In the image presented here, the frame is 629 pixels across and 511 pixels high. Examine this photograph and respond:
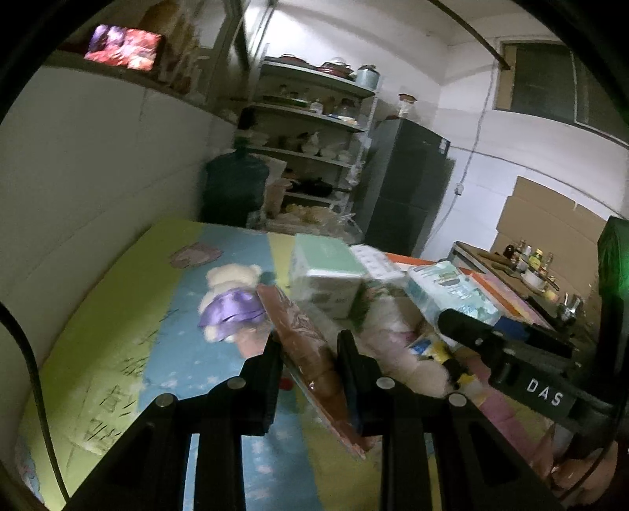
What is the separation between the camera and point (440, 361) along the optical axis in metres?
0.210

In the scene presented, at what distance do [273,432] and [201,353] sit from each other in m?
0.094

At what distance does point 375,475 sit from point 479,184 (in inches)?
86.07

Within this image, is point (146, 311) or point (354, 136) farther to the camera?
point (354, 136)

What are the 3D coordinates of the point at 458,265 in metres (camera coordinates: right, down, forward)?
(0.870, -0.055, 1.244)

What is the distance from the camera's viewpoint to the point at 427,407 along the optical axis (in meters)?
0.067

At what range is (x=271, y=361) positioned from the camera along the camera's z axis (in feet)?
0.310

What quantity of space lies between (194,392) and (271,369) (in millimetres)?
114

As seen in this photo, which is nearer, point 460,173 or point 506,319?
point 506,319

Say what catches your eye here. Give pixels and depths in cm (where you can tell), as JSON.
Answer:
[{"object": "white wall", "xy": [98, 177]}, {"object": "flat reddish-brown packet", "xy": [302, 333], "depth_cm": 11.0}, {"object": "dark fridge", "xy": [405, 184], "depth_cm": 183.9}, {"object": "water jug", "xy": [236, 184]}, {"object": "purple dress", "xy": [232, 298], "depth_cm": 21.1}, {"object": "colourful play mat", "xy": [129, 315], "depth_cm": 19.6}]

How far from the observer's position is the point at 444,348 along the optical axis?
22.1 centimetres

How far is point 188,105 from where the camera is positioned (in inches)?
16.90

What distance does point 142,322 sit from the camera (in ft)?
0.640

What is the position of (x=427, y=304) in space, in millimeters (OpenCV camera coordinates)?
(86, 22, 165)

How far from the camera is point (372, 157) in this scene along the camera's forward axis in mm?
1983

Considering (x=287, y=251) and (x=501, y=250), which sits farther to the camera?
(x=501, y=250)

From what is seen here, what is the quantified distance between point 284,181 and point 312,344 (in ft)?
4.690

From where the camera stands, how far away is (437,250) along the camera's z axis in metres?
2.091
